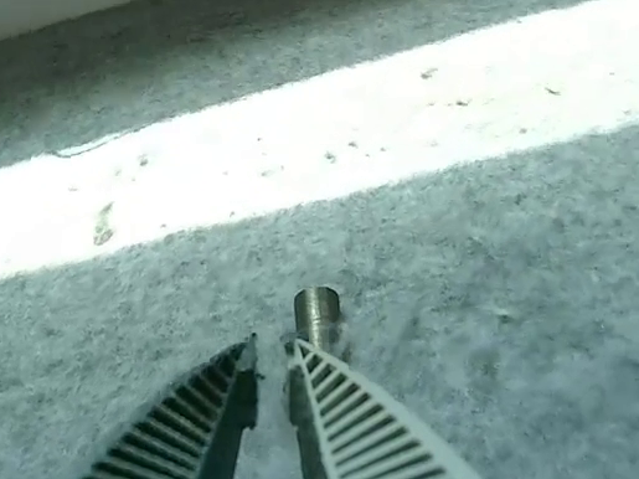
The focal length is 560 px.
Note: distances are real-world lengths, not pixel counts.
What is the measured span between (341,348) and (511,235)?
0.279 feet

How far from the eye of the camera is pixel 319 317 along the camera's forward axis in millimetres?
209

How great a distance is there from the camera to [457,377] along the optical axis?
202 mm

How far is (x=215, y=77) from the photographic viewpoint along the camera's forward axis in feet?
1.105

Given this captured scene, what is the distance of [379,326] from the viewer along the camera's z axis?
219 millimetres

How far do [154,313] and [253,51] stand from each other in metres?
0.184

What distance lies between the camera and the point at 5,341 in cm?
24.3

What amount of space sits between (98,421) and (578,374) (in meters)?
0.178

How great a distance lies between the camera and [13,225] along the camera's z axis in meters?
0.287

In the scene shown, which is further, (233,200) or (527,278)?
(233,200)

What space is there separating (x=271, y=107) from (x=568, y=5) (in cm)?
17.4

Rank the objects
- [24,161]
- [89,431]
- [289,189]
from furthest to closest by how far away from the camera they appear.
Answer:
[24,161] > [289,189] > [89,431]

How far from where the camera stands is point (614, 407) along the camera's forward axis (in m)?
0.188

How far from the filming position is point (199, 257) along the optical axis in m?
0.255

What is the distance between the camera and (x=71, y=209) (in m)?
0.288

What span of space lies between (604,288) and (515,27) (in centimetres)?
16.9

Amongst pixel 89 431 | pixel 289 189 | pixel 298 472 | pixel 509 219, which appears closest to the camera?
pixel 298 472

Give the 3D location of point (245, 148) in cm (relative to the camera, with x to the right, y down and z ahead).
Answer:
(-3.9, -4.8, 29.5)

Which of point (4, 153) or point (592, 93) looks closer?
point (592, 93)

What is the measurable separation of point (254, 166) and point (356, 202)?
0.196 feet

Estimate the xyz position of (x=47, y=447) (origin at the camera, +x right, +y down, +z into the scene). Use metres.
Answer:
(-0.106, 0.081, 0.210)

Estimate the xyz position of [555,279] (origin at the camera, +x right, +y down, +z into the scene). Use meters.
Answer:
(0.090, 0.016, 0.220)

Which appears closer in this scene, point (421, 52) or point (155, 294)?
point (155, 294)
